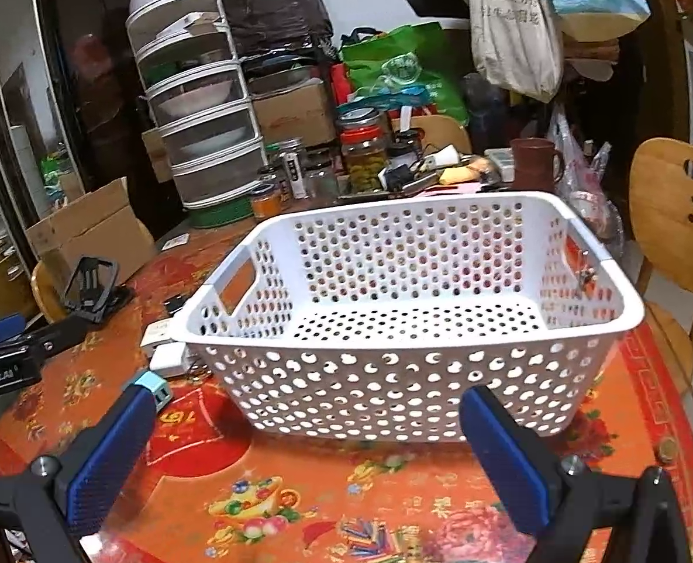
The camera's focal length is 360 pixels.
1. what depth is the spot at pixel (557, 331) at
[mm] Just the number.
164
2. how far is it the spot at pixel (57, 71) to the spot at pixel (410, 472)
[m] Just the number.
1.41
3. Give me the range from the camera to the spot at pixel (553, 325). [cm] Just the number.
31
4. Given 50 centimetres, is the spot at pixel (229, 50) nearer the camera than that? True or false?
False
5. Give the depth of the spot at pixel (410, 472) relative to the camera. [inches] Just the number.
10
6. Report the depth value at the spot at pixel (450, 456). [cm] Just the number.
25
